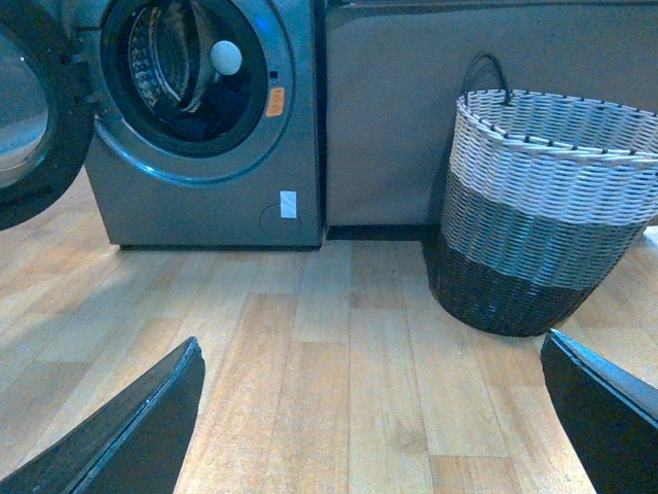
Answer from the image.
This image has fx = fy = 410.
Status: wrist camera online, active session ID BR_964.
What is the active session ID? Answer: The active session ID is BR_964.
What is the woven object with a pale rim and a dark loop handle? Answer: It is a basket.
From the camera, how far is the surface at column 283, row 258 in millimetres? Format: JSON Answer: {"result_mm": 1116}
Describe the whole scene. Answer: A grey front-loading machine with its round door swung open stands at the left, next to another grey panelled unit. A woven basket in grey and dark tones stands on the right on a light wood-look floor. Two dark gripper fingers reach in from the bottom corners.
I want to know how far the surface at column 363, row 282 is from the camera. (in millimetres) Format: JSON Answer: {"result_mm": 1038}
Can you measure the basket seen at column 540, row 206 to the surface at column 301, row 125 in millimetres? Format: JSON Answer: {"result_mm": 525}
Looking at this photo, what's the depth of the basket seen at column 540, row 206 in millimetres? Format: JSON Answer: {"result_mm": 701}
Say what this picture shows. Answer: A front-loading laundry machine with its door open stands on a wood-look floor near a tall woven basket, with dark gripper fingers at the lower edges.
